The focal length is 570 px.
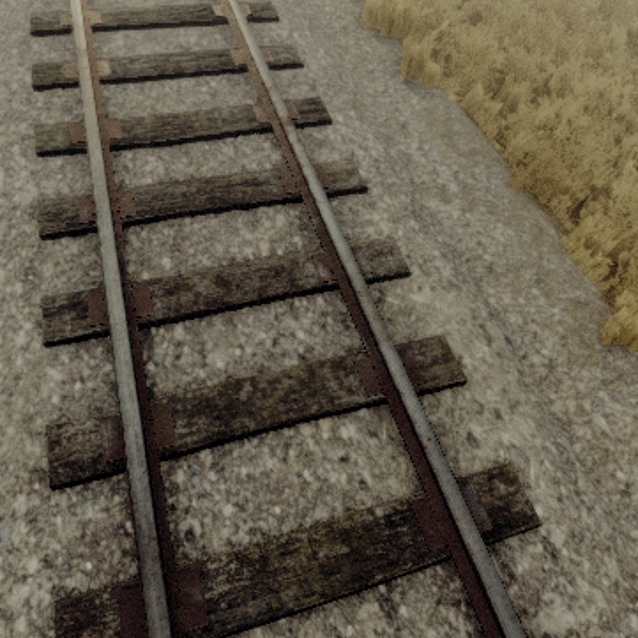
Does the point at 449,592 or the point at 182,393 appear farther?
the point at 182,393

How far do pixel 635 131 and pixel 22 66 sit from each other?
6.49 m

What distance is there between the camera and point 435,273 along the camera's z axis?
14.0 ft

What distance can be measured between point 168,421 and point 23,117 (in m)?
3.44

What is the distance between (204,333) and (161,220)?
1.15 metres

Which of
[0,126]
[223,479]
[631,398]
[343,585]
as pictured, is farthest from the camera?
[0,126]

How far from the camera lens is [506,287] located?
4.39 meters

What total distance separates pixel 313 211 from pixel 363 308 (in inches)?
45.8

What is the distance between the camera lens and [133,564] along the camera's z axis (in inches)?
114

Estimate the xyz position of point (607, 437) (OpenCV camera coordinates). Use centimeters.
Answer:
(192, 79, 356)

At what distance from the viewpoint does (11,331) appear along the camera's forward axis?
3.84 meters

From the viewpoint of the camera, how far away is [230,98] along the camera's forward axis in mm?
5624

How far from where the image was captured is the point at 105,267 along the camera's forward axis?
3.87 meters

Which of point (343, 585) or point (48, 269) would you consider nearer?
point (343, 585)

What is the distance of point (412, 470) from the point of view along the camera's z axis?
3.23 metres

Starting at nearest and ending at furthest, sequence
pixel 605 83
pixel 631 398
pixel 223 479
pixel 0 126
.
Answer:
pixel 223 479 < pixel 631 398 < pixel 0 126 < pixel 605 83

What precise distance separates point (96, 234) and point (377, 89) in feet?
11.0

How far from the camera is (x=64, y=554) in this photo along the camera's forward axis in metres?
2.92

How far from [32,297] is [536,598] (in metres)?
3.65

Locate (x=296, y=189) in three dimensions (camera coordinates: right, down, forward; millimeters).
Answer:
(-164, -1022, 4706)

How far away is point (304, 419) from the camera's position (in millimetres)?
3391

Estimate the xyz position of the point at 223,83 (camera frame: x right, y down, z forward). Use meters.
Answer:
(-0.89, -2.24, 5.77)

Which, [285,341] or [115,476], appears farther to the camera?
[285,341]
